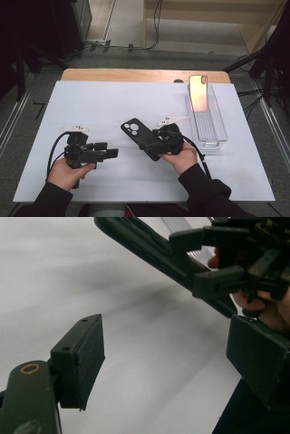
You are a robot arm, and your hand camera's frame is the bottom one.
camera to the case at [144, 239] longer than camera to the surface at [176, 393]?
No
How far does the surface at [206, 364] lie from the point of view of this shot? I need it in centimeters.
26.8 cm or so.
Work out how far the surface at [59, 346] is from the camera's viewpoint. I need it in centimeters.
7.0 cm from the camera.
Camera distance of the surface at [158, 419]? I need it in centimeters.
Somewhere near 19.3 cm.
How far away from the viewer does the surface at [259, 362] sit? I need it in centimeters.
Its depth is about 8.1 cm.
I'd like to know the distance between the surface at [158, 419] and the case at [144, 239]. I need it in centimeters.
Around 16.4 cm.
